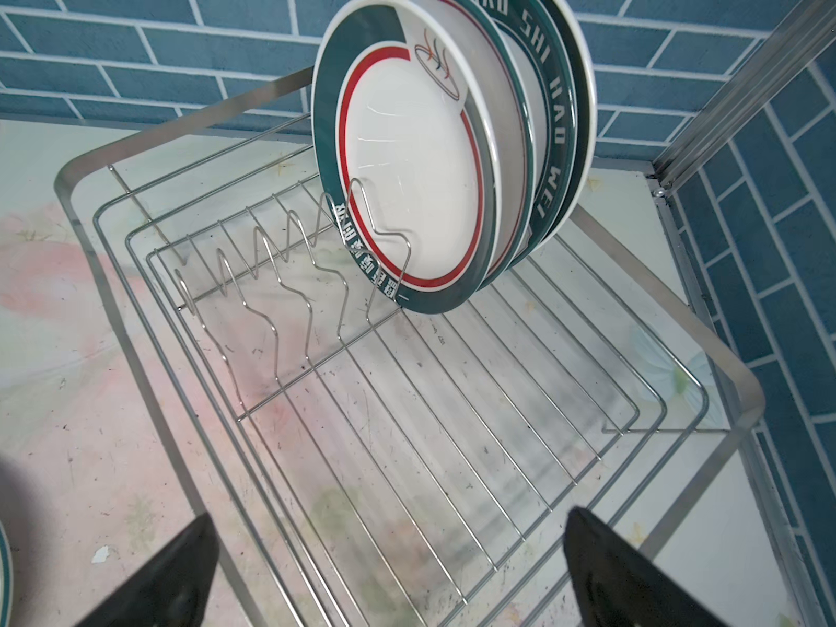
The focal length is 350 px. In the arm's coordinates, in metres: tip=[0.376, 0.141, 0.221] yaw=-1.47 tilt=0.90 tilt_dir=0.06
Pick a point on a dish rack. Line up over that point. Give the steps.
Dish rack: pixel (407, 442)
Spot straight below the gripper: (366, 512)
Error right in the image ≈ 0.034 m
Error up in the image ≈ 0.050 m
Image right, in the arm's axes = (cos(yaw), sin(yaw)) = (cos(-1.47), sin(-1.47)) = (0.101, -0.995)
Image up, in the arm's axes = (-sin(yaw), cos(yaw)) = (0.995, 0.101)
Move = error right × image right + error up × image up = 0.034 × (0.101, -0.995) + 0.050 × (0.995, 0.101) = (0.053, -0.029) m
Target = tip + move = (0.376, 0.141) + (0.053, -0.029) = (0.429, 0.112) m
Distance to move = √(0.053² + (-0.029)²) = 0.060 m
Lined up already (within 0.02 m)? 0.060 ≥ 0.02, so no
